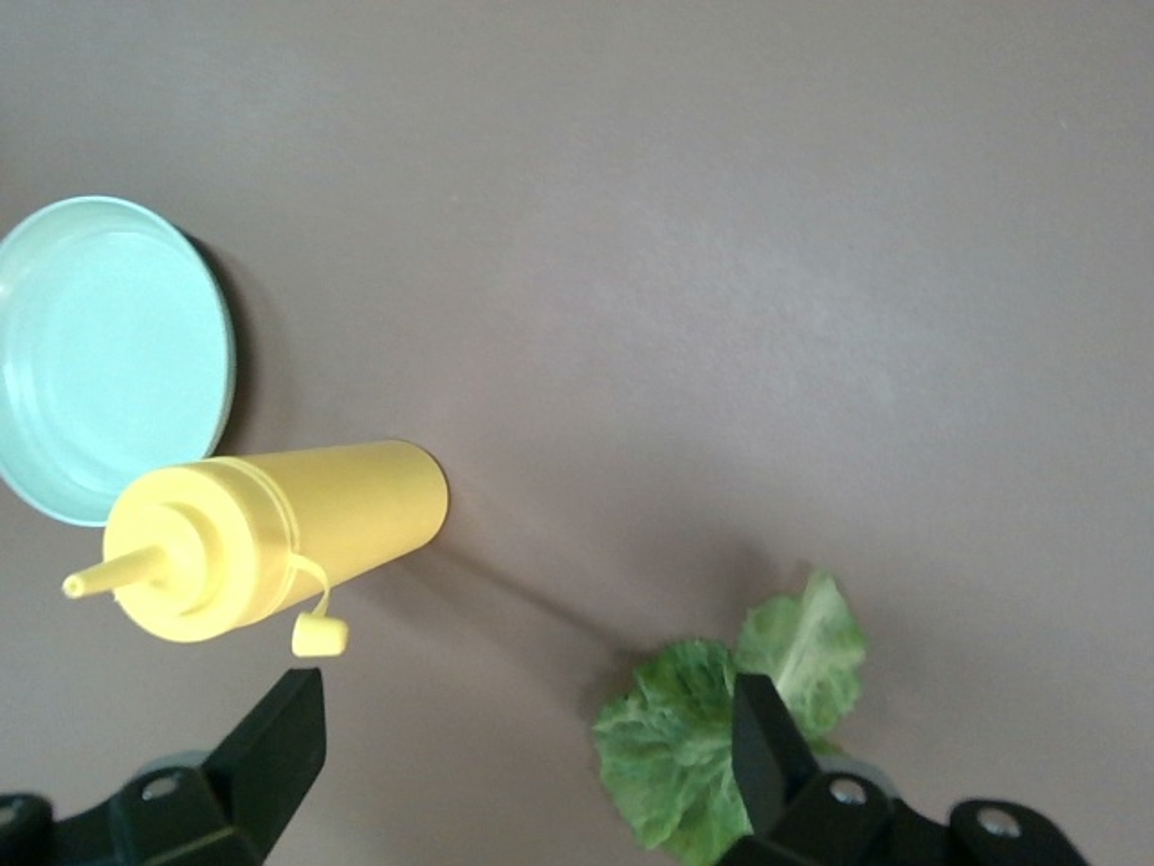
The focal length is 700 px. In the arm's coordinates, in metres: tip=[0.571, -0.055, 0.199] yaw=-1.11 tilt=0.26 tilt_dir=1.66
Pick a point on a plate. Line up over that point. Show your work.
Plate: pixel (118, 359)
Spot straight below the gripper: (653, 542)
Error right in the image: about -0.338 m
Error up in the image: about 0.106 m
Image right, in the arm's axes = (cos(yaw), sin(yaw)) = (cos(-1.11), sin(-1.11)) = (0.445, -0.896)
Image up, in the arm's axes = (-sin(yaw), cos(yaw)) = (0.896, 0.445)
Move = error right * image right + error up * image up = -0.338 * (0.445, -0.896) + 0.106 * (0.896, 0.445) = (-0.055, 0.350) m
Target = tip + move = (0.571, -0.055) + (-0.055, 0.350) = (0.516, 0.295) m
Distance to move = sqrt((-0.055)^2 + 0.350^2) = 0.354 m
Lined up already (within 0.02 m)? 0.354 >= 0.02, so no
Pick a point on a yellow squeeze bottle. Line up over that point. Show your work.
Yellow squeeze bottle: pixel (219, 542)
Spot straight below the gripper: (653, 542)
Error right in the image: about -0.124 m
Error up in the image: about 0.024 m
Image right, in the arm's axes = (cos(yaw), sin(yaw)) = (cos(-1.11), sin(-1.11)) = (0.445, -0.896)
Image up, in the arm's axes = (-sin(yaw), cos(yaw)) = (0.896, 0.445)
Move = error right * image right + error up * image up = -0.124 * (0.445, -0.896) + 0.024 * (0.896, 0.445) = (-0.034, 0.122) m
Target = tip + move = (0.571, -0.055) + (-0.034, 0.122) = (0.537, 0.067) m
Distance to move = sqrt((-0.034)^2 + 0.122^2) = 0.127 m
Lined up already (within 0.02 m)? 0.127 >= 0.02, so no
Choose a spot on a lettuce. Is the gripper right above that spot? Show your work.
Lettuce: pixel (662, 738)
Spot straight below the gripper: (653, 542)
Error right in the image: about 0.005 m
Error up in the image: about -0.097 m
Image right, in the arm's axes = (cos(yaw), sin(yaw)) = (cos(-1.11), sin(-1.11)) = (0.445, -0.896)
Image up, in the arm's axes = (-sin(yaw), cos(yaw)) = (0.896, 0.445)
Move = error right * image right + error up * image up = 0.005 * (0.445, -0.896) + (-0.097) * (0.896, 0.445) = (-0.085, -0.048) m
Target = tip + move = (0.571, -0.055) + (-0.085, -0.048) = (0.486, -0.103) m
Distance to move = sqrt((-0.085)^2 + (-0.048)^2) = 0.098 m
Lined up (within 0.02 m)? 0.098 >= 0.02, so no
